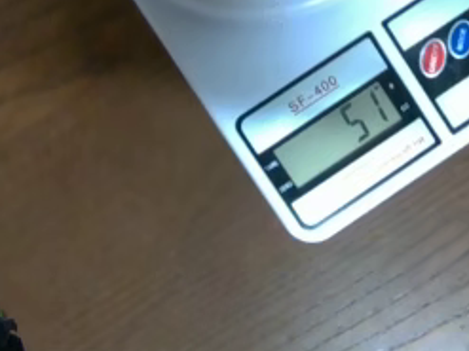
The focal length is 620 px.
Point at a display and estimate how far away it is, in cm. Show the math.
Position in the image: (357, 120)
Endpoints: (285, 167), (390, 102)
Span in the image = √((390 - 285)² + (167 - 102)²) = 123 px
Real span ≈ 5.1 cm
Distance = focal length × real span / span in the image = 620 × 5.1 / 123 = 25.7 cm
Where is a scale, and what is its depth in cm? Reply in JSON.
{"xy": [357, 67], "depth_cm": 25.3}
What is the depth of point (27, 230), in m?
0.267
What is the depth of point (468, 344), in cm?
26.5
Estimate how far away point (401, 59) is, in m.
0.254
